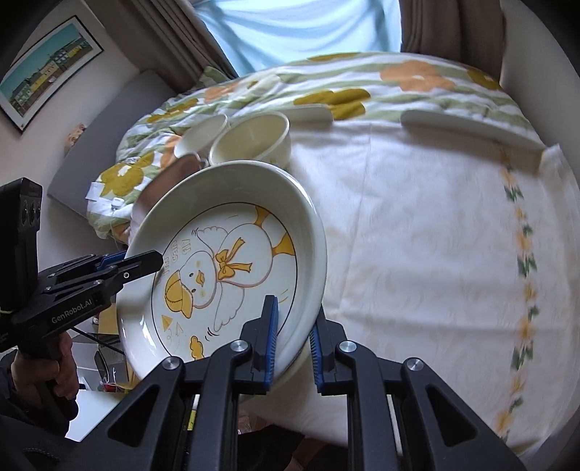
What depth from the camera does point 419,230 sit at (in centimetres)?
19.8

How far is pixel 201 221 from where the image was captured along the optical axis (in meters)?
0.183

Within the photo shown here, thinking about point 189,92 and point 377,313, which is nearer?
point 377,313

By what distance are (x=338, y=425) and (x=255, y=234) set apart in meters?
0.180

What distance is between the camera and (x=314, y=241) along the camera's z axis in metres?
0.111

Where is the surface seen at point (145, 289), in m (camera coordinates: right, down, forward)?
(-0.132, 0.038, 0.169)

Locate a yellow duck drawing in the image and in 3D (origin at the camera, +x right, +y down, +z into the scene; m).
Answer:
(225,261), at (-0.049, 0.010, 0.161)

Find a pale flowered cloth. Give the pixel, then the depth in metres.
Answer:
(417, 254), 0.190 metres

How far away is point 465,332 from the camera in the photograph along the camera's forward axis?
0.143 meters

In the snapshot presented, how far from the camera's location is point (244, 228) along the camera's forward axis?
0.165m

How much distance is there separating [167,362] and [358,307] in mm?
163

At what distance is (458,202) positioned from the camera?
0.632 feet

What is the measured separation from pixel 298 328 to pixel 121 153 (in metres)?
1.259

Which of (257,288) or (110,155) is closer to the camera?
(257,288)

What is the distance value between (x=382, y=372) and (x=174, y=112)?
1.297 metres

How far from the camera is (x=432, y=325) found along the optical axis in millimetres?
158

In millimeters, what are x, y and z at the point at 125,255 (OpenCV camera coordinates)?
(-152, 7, 163)

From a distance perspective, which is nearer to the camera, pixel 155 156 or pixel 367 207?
pixel 367 207

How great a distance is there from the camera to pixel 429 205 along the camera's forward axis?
0.670 ft
